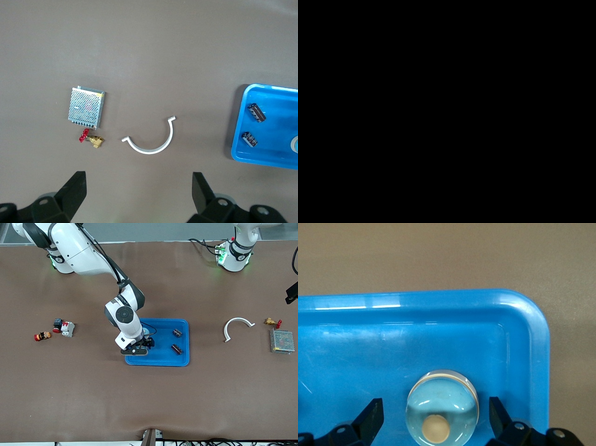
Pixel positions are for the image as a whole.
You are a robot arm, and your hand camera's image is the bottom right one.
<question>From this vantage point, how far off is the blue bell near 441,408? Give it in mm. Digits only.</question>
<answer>131</answer>
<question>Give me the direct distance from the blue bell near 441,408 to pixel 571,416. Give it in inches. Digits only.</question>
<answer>4.6</answer>
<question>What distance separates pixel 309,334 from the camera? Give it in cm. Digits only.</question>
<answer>18.0</answer>
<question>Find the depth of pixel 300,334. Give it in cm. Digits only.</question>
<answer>18.2</answer>
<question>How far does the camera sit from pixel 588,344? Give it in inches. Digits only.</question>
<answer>6.0</answer>
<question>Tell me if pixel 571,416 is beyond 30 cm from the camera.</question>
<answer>No.</answer>
